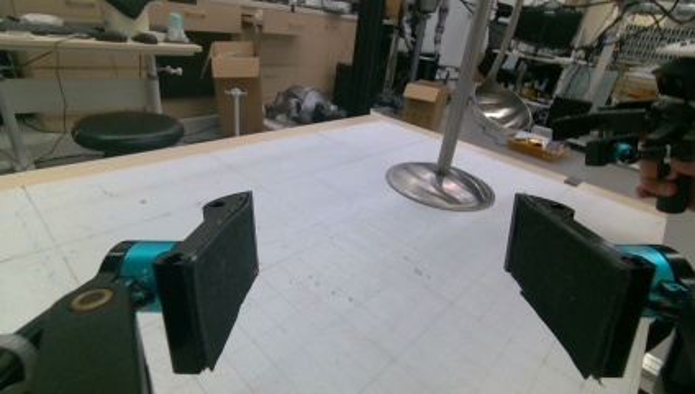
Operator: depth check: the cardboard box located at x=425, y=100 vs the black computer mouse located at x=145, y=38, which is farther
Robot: The cardboard box.
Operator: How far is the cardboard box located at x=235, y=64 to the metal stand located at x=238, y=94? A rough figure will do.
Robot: 37 cm.
